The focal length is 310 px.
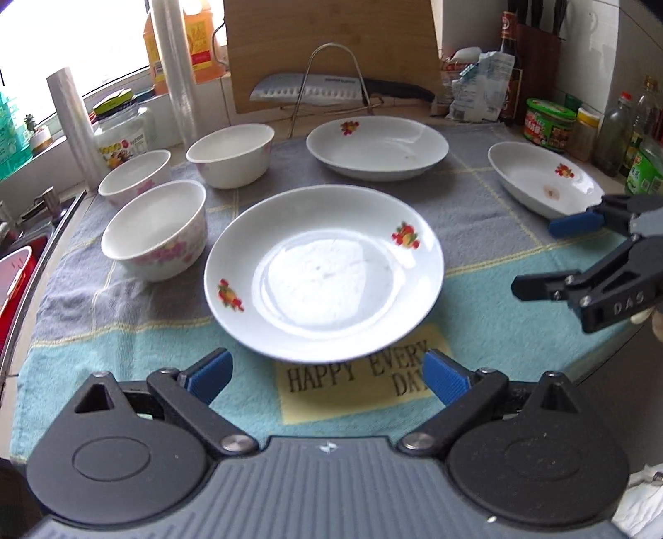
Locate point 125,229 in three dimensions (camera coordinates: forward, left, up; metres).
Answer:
(0.260, 0.204, 0.050)

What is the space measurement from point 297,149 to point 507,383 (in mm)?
413

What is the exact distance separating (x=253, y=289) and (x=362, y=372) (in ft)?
0.35

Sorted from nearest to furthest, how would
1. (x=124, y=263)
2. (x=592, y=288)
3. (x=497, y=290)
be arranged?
(x=592, y=288) < (x=124, y=263) < (x=497, y=290)

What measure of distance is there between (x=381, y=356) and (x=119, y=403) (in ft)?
0.56

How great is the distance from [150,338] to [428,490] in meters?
0.24

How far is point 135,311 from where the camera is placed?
0.780 feet

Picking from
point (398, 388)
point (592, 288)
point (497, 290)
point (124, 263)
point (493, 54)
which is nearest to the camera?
point (592, 288)

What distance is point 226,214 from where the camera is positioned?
325mm

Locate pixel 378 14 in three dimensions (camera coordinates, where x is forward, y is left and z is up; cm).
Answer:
(36.4, -8.0, 43.2)

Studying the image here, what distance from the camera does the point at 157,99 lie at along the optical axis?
427 millimetres

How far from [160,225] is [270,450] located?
0.961ft

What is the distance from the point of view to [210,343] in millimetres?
219

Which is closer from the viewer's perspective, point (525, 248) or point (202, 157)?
point (525, 248)

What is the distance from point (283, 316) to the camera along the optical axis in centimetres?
22.7

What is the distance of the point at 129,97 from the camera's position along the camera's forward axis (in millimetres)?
352

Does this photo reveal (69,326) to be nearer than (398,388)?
No

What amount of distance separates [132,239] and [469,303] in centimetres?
31.7

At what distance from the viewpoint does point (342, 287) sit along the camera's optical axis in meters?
0.24

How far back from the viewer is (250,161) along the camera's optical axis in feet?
1.06

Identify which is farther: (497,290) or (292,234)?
(292,234)

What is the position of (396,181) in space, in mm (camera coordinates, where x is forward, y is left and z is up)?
(348, -80, 114)

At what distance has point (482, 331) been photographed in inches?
8.36
